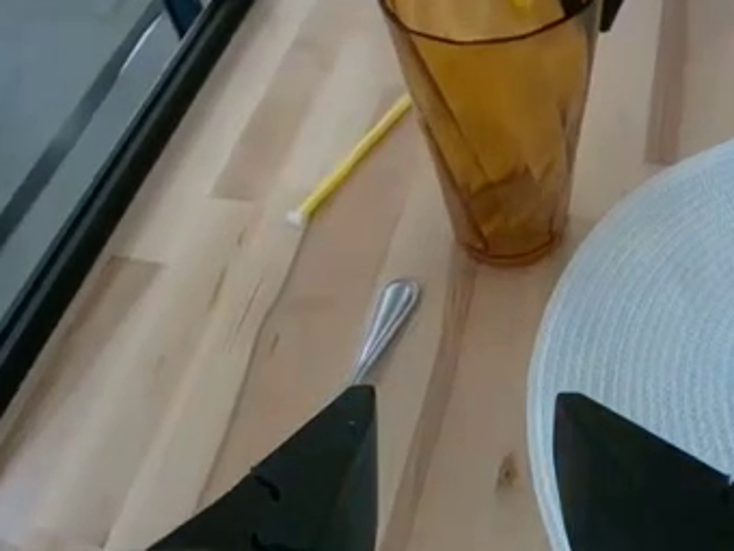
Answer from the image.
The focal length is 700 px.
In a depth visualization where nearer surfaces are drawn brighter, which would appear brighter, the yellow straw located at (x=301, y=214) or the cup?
The cup

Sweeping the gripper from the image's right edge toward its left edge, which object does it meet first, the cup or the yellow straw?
The cup

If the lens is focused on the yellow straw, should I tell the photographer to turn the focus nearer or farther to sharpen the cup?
Nearer

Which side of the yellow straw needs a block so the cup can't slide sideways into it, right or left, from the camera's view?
Right

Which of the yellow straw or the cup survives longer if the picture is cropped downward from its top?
The yellow straw

